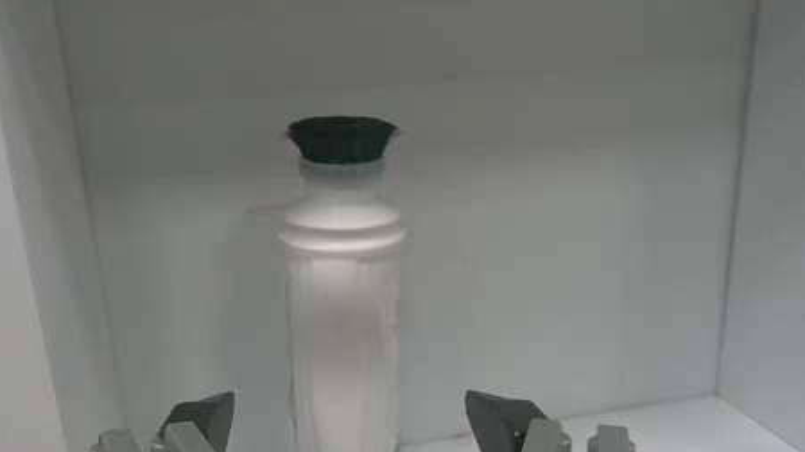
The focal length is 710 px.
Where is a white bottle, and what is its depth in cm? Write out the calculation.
Location: (343, 237)
Edges: (289, 295), (397, 295)
Span in pixels = 397 - 289 = 108 px
True span ≈ 3.3 cm
Distance from the camera = focal length * true span / span in pixels = 710 * 3.3 / 108 = 21.7 cm
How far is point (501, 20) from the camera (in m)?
0.261
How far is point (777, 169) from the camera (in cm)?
27.2
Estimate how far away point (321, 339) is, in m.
0.213
